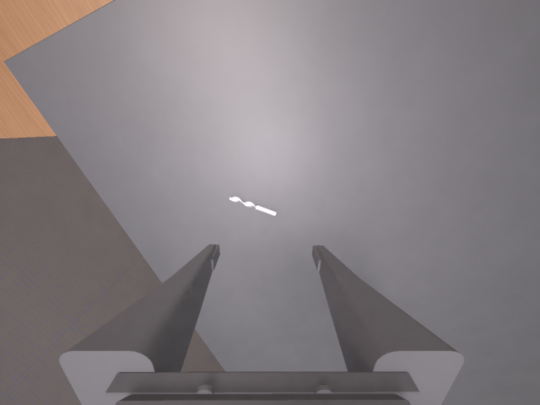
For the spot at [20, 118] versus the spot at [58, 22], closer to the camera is the spot at [58, 22].
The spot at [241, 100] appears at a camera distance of 249 mm.
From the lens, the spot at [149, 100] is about 250 mm away.
